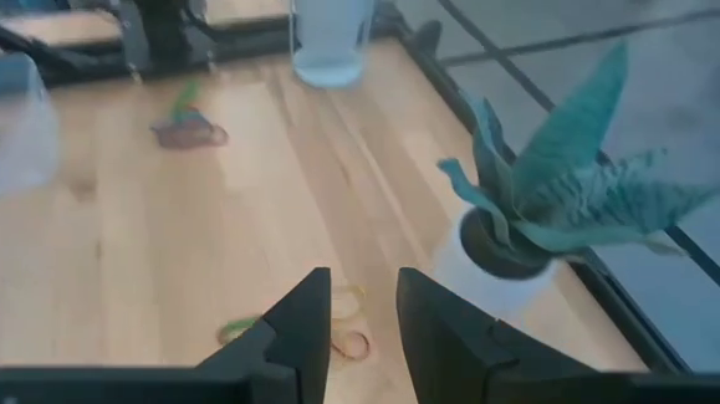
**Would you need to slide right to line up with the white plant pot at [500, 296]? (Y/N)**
Y

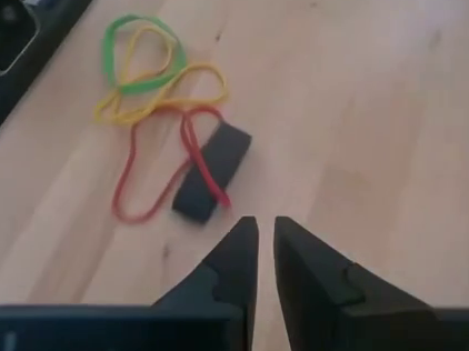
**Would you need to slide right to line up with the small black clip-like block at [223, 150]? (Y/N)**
N

